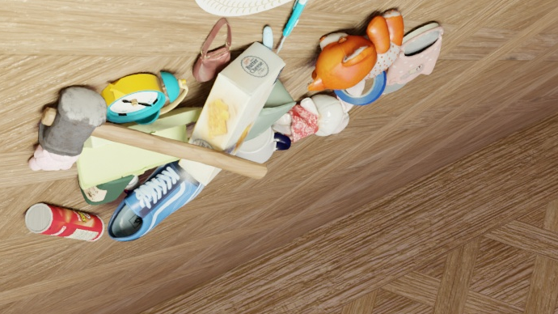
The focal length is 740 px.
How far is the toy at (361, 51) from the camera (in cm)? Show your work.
Edges: (312, 72), (404, 35)
True size across the view ~ 15.8 cm
Size in the image = sqrt((404 - 312)**2 + (72 - 35)**2) = 99 px
Depth = focal length * true size / size in the image = 740 * 15.8 / 99 = 118.1 cm
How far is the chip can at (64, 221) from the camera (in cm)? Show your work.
Edges: (24, 215), (104, 228)
True size across the view ~ 14.7 cm
Size in the image = sqrt((104 - 24)**2 + (228 - 215)**2) = 81 px
Depth = focal length * true size / size in the image = 740 * 14.7 / 81 = 134.3 cm
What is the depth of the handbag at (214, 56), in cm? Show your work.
Edges: (226, 18), (199, 83)
True size across the view ~ 9.3 cm
Size in the image = sqrt((226 - 199)**2 + (83 - 18)**2) = 70 px
Depth = focal length * true size / size in the image = 740 * 9.3 / 70 = 98.3 cm
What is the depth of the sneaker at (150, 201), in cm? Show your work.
Edges: (108, 234), (189, 174)
True size across the view ~ 17.5 cm
Size in the image = sqrt((189 - 108)**2 + (234 - 174)**2) = 101 px
Depth = focal length * true size / size in the image = 740 * 17.5 / 101 = 128.2 cm
